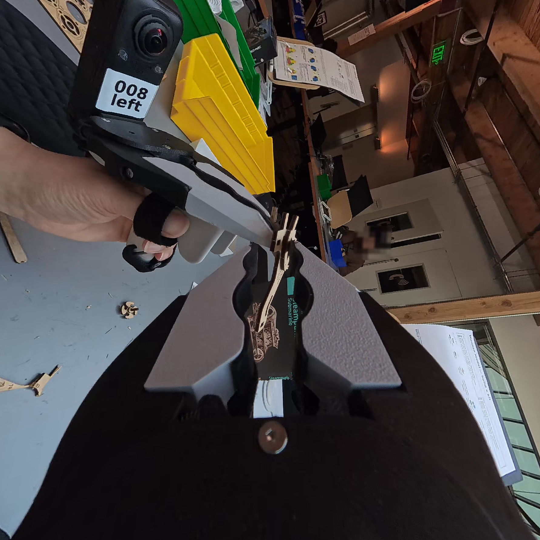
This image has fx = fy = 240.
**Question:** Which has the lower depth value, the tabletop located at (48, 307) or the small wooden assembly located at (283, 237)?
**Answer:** the small wooden assembly

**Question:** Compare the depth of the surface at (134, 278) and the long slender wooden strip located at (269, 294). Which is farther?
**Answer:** the surface at (134, 278)

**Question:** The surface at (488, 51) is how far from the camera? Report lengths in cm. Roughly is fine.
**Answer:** approx. 360 centimeters

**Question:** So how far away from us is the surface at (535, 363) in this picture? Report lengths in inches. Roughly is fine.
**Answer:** approx. 117 inches

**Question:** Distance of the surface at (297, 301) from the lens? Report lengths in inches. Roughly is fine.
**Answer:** approx. 4 inches

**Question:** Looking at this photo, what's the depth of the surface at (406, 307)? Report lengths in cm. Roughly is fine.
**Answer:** approx. 258 centimeters

